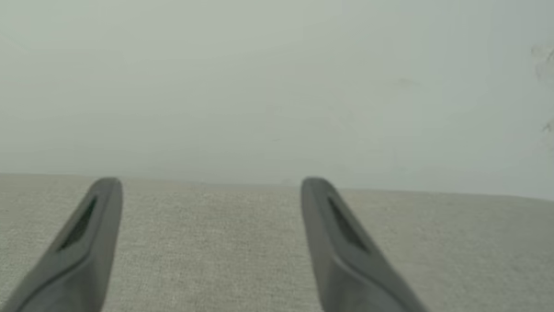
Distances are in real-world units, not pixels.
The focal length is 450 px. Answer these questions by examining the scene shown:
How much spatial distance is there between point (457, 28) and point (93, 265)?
607 mm

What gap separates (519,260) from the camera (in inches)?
14.99

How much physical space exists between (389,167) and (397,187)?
0.117 ft

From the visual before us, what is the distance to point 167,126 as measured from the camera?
64.5 centimetres

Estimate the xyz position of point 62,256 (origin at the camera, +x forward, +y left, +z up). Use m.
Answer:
(0.079, 0.040, -0.019)

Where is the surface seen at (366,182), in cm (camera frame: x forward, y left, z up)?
(68.1, -12.6, -3.9)

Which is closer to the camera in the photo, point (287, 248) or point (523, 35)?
point (287, 248)

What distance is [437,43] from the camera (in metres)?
0.607

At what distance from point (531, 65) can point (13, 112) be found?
0.723 m

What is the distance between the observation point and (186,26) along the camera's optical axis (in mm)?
591

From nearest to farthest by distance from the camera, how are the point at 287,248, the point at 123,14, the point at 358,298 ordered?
the point at 358,298 < the point at 287,248 < the point at 123,14

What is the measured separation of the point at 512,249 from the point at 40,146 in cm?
62.3

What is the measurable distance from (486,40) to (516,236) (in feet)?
0.952

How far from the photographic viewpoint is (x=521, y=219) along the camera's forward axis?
1.480 feet

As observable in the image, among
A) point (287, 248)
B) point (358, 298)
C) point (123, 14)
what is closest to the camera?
point (358, 298)

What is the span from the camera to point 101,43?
0.597 meters

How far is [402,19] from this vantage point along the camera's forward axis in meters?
0.594

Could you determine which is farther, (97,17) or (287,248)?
(97,17)

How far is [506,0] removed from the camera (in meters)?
0.589

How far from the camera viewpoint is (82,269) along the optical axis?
7.7 centimetres

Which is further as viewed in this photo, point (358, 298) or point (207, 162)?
point (207, 162)

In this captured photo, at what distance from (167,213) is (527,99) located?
0.500 m

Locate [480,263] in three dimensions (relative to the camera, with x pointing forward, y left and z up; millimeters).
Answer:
(371, -155, -84)
